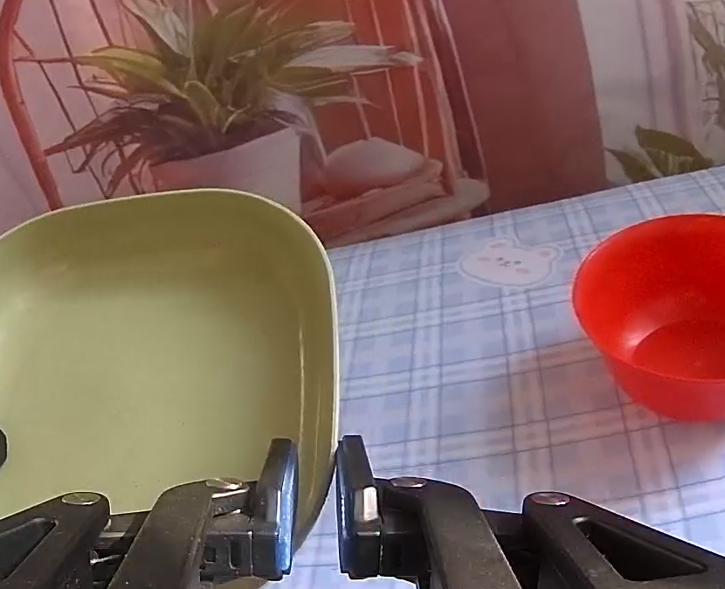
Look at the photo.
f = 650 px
The depth of point (688, 185) is 42.2 cm.
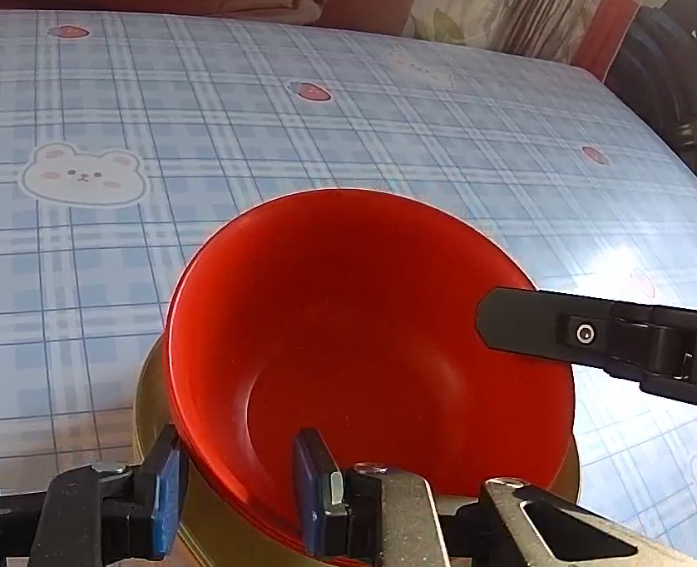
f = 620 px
The depth of point (24, 6) is 44.5 cm.
